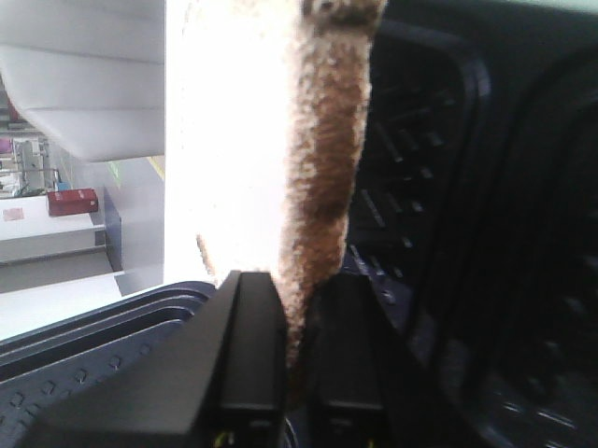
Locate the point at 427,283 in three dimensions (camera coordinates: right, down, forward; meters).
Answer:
(0.042, 0.026, 0.150)

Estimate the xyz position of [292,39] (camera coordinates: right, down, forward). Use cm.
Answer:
(-0.1, -3.0, 8.5)

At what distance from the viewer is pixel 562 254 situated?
115mm

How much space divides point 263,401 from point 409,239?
0.307 ft

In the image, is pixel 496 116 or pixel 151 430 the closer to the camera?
pixel 151 430

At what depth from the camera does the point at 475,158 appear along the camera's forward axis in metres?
0.130

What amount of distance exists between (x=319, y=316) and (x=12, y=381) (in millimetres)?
165

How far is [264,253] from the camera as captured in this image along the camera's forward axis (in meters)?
0.112

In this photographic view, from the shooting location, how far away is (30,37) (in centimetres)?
107.0

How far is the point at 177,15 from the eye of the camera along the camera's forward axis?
47.1 centimetres

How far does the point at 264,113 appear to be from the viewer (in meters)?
0.104

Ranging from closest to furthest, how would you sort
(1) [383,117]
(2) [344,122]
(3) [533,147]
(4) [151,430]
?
(4) [151,430]
(2) [344,122]
(3) [533,147]
(1) [383,117]

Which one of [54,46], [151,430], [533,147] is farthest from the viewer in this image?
[54,46]

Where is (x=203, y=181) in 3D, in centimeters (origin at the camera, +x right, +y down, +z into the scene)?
(-3.6, -0.8, 17.1)

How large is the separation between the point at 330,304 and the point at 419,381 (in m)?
0.025

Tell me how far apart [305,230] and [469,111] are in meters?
0.065

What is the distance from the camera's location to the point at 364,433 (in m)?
0.073

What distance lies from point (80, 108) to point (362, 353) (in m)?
1.220

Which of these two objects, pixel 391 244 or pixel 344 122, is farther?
pixel 391 244

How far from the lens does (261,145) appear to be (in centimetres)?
10.9

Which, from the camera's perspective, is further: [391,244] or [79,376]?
[79,376]

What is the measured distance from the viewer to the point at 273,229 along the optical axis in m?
0.105

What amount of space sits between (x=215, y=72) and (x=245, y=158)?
0.035 metres
